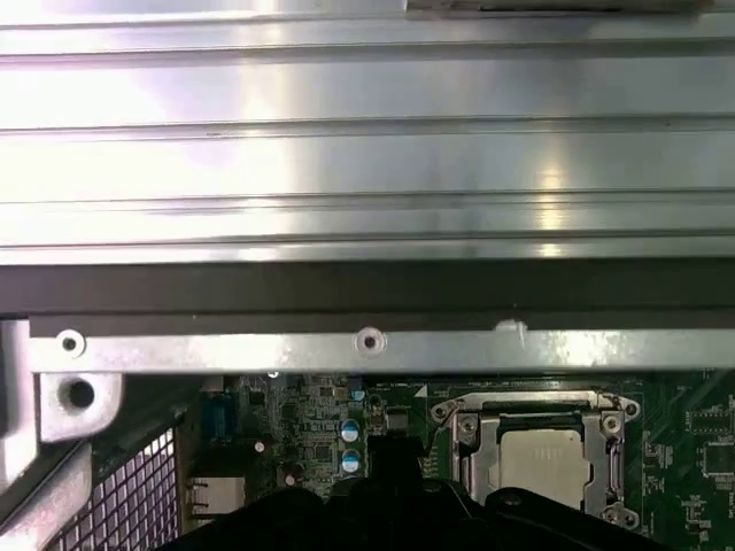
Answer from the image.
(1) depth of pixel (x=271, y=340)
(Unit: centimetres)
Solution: 7.5 centimetres
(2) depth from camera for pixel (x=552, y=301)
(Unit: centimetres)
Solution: 7.4 centimetres
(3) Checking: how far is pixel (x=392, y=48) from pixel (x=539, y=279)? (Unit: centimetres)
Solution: 21.2 centimetres
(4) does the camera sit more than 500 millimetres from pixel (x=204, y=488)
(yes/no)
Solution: No
